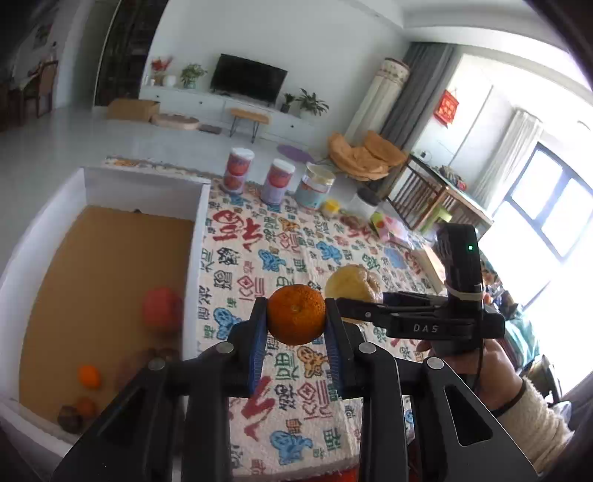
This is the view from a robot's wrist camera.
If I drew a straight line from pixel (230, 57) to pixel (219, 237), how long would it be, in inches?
I'd say 105.8 inches.
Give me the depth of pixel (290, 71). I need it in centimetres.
I'd say 218.8 centimetres.
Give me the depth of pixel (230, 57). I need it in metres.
Depth: 1.924 metres.
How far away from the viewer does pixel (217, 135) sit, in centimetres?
Approximately 222.8 centimetres.
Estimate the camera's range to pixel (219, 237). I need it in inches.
Approximately 18.2 inches.
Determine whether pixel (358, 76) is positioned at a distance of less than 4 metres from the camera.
Yes
